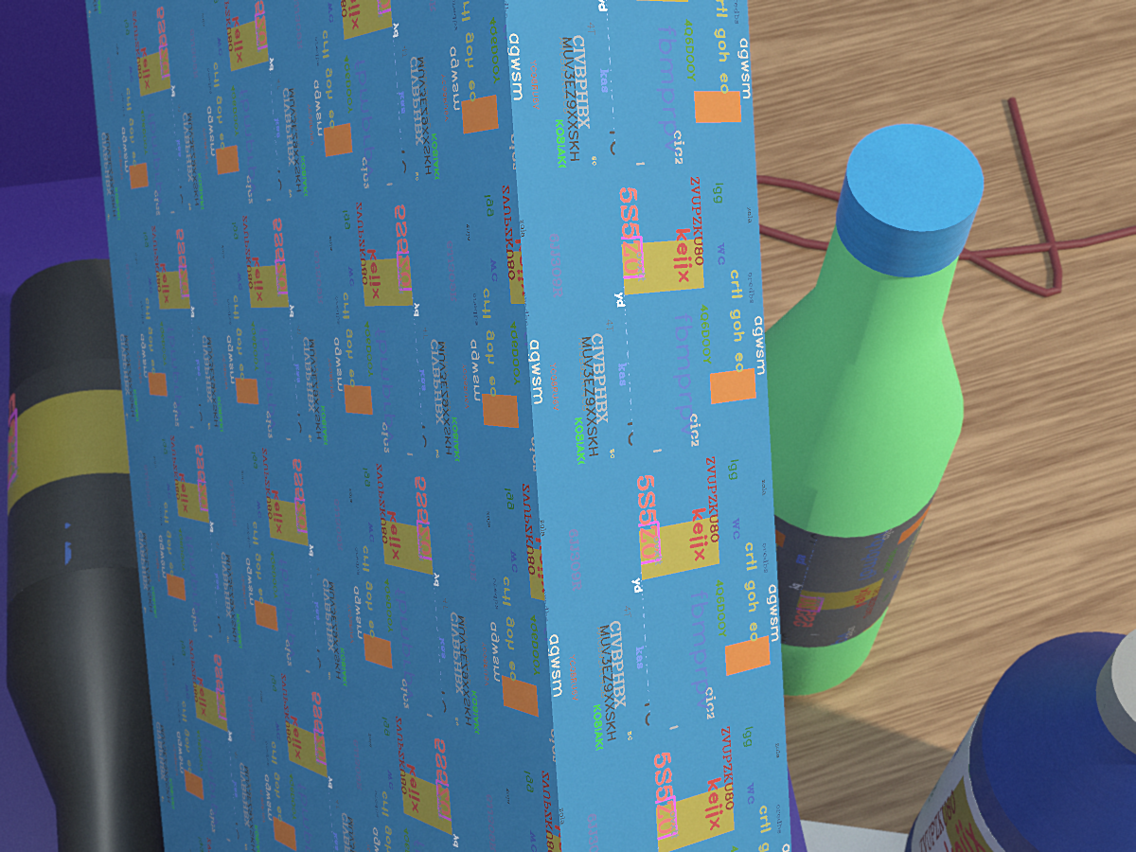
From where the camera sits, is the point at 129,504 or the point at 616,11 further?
the point at 129,504

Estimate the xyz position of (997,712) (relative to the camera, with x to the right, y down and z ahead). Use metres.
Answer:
(0.109, 0.073, 0.433)

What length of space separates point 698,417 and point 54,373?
289 mm

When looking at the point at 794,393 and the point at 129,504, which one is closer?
the point at 794,393

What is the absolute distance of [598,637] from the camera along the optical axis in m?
0.316

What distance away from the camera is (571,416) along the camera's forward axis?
31.0cm

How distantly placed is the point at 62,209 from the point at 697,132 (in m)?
0.395

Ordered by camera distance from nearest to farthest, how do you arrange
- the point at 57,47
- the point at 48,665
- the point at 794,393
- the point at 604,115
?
1. the point at 604,115
2. the point at 794,393
3. the point at 48,665
4. the point at 57,47

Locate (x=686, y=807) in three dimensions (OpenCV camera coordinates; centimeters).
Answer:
(2.3, 7.4, 33.1)

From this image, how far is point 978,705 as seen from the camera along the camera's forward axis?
1.828ft

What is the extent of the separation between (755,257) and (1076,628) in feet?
0.954

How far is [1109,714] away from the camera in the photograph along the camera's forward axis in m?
0.394

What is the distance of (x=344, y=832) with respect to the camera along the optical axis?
385mm

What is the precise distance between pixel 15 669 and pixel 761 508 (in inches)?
10.55

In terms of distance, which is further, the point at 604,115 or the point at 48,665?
the point at 48,665

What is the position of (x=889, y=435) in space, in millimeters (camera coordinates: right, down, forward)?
(80, 2, 427)

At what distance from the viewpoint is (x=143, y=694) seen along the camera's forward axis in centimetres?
50.0

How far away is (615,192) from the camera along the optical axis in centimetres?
31.3

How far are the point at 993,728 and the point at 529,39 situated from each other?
22.6cm

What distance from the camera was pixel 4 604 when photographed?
568 mm

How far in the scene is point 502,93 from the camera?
0.301 metres

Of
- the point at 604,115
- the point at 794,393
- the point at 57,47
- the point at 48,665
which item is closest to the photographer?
the point at 604,115

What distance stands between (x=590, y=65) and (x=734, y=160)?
1.49 inches
